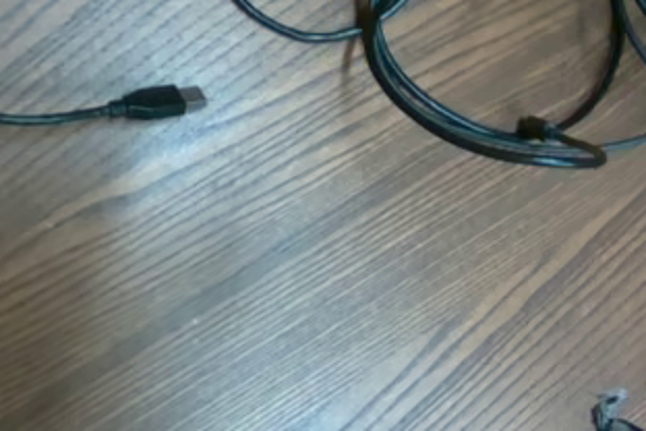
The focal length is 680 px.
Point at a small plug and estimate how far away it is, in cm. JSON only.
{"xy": [160, 102], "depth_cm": 33.3}
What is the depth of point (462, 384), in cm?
38.4
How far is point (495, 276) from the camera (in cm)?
38.5
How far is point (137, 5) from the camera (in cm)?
33.2
